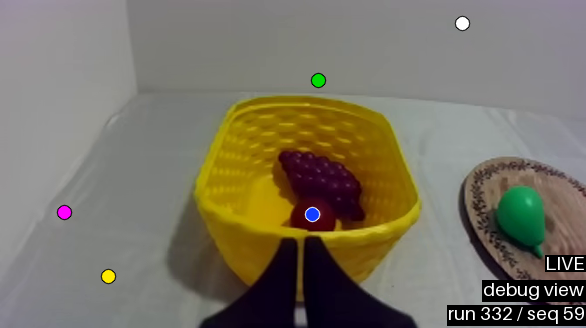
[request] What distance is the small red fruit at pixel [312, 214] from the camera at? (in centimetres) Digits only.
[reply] 34.6
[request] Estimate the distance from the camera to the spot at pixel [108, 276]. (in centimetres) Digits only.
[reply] 31.9
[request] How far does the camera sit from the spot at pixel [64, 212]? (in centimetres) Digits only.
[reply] 39.5
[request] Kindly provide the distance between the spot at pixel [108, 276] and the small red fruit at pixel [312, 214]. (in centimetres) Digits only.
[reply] 23.7
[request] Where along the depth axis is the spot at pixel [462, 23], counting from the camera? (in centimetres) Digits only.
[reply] 60.5
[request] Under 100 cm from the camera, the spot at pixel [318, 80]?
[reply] yes
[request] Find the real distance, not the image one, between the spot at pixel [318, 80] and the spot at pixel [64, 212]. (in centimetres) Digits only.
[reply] 53.8
